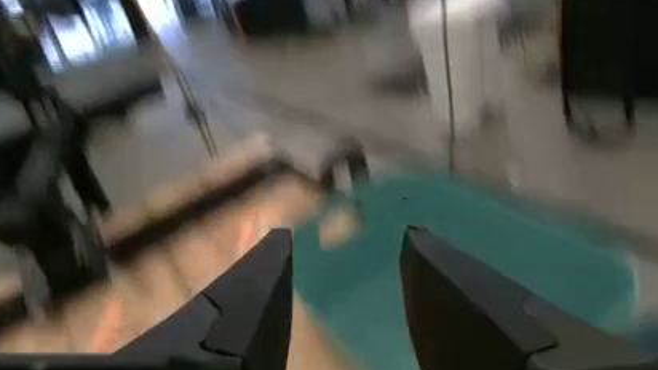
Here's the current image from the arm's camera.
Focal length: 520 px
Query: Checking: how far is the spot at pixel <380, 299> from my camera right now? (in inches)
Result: Around 22 inches.
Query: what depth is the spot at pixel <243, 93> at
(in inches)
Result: Around 156 inches.
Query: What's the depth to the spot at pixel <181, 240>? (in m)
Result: Around 0.77 metres.
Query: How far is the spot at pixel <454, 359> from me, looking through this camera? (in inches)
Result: Around 3 inches.
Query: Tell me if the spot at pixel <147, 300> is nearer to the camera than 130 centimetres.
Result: Yes.
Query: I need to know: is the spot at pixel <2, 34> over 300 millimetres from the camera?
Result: Yes.
